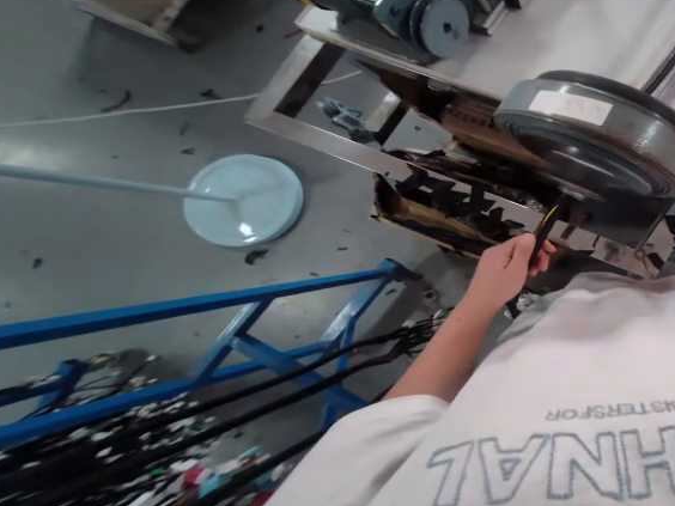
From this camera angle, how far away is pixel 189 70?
7.082 ft

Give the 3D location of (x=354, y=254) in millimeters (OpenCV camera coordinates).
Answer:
(47, 12, 1748)

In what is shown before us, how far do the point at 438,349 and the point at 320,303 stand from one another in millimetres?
1527

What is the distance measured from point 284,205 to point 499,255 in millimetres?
1551

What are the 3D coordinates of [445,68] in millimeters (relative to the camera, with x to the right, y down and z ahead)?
(118, -337, 529)

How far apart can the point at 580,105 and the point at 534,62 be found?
10.77 inches

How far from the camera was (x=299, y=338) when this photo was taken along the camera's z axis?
190.3cm

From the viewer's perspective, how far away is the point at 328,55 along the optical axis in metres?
0.69

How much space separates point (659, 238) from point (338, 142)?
50.5 centimetres

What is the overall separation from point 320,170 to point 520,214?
136.9 centimetres

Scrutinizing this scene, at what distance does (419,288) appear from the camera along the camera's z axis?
1563 millimetres

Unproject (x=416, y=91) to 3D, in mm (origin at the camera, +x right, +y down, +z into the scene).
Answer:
(118, -417, 782)

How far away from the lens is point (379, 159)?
0.62 m

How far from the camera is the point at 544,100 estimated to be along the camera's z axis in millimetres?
276

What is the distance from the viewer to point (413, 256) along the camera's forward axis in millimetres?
1585

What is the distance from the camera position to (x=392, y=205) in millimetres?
1095

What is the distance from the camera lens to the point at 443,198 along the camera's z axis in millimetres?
557
